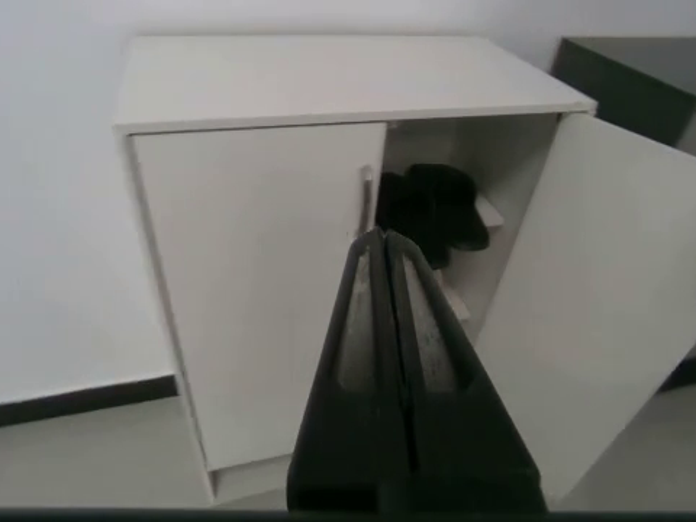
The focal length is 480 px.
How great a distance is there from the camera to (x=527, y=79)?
1.576 feet

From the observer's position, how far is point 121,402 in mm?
831

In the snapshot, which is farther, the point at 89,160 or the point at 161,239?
the point at 89,160

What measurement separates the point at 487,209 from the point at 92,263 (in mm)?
535

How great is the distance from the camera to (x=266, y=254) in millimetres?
437

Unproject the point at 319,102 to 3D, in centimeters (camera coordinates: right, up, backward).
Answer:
(-2.3, 12.8, -38.6)

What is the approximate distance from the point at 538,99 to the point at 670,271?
198mm

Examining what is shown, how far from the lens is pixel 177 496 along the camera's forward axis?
74.3 centimetres

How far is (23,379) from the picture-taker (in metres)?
0.749

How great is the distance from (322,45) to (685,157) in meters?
0.358

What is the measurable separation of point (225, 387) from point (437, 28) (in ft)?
1.638

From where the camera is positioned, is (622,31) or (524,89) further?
(622,31)

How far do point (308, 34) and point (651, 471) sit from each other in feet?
3.058

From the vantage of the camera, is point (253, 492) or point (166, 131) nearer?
point (166, 131)

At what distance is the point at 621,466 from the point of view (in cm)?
85.9

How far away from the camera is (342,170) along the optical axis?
0.406 metres

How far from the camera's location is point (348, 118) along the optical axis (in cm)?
37.8

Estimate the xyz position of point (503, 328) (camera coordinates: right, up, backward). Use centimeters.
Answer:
(20.2, -8.8, -62.0)

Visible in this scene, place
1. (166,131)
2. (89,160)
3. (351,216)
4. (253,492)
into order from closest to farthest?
1. (166,131)
2. (351,216)
3. (89,160)
4. (253,492)

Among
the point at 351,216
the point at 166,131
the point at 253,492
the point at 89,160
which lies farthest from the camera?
the point at 253,492

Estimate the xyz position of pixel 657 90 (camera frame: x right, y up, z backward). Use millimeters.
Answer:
(335, 185, -519)

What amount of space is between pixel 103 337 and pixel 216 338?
35.8cm

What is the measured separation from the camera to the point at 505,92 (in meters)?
0.442
